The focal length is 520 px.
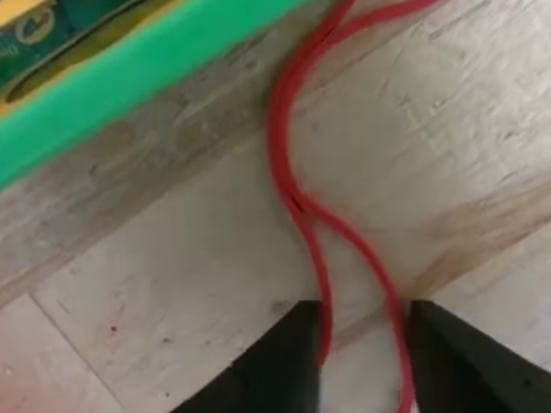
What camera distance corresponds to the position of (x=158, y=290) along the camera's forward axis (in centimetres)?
10.1

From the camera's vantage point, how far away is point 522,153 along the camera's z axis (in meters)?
0.093

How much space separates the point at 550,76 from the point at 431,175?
0.090ft

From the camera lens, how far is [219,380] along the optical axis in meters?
0.069

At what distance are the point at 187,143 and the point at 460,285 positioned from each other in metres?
0.058

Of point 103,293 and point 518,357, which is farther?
point 103,293

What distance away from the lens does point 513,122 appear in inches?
3.63

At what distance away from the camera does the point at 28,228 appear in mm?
99

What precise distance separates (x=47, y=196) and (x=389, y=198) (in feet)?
0.207

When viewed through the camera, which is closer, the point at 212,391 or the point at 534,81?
the point at 212,391

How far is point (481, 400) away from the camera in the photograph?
67mm

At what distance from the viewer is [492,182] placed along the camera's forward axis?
3.71 inches

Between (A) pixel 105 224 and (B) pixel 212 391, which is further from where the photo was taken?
(A) pixel 105 224

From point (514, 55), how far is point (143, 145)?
0.224 feet

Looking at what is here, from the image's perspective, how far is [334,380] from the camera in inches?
4.04

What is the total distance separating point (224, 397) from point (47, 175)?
0.057 metres

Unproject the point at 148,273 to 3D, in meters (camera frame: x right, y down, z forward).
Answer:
(-0.024, 0.013, 0.100)

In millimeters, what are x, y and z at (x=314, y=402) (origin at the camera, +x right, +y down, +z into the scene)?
(7, 34, 88)

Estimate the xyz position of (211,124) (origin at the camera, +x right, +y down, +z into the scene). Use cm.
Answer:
(-1.1, -1.5, 9.5)

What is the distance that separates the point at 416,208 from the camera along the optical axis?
0.314 feet

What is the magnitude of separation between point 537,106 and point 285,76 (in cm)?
4.6
